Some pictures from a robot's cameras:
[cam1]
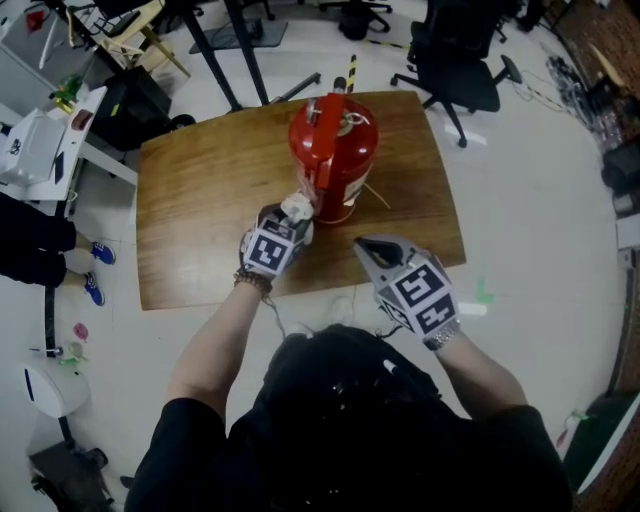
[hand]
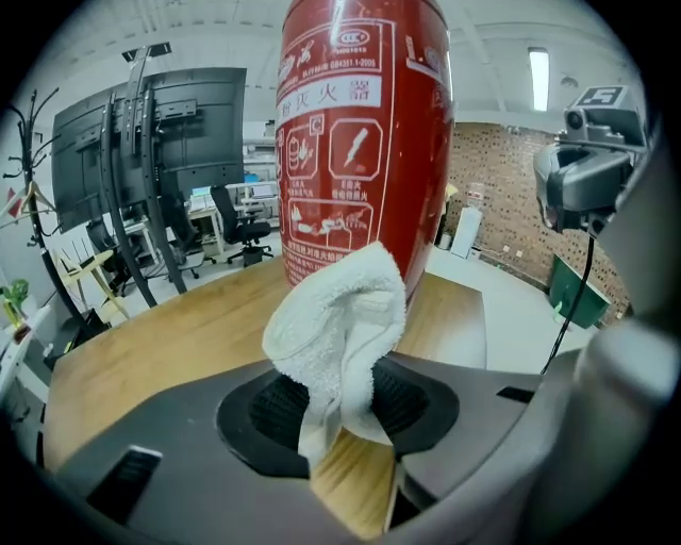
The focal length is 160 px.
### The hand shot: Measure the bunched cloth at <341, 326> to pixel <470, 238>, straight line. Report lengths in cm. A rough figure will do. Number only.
316

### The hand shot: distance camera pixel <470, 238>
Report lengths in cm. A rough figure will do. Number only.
221

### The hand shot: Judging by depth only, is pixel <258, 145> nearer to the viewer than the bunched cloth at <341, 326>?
Nope.

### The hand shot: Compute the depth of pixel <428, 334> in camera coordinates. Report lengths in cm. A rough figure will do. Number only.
26

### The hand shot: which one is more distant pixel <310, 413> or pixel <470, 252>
pixel <470, 252>

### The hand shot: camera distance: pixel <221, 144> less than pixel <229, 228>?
Yep.

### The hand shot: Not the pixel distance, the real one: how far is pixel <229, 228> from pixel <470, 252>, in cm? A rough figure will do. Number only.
363

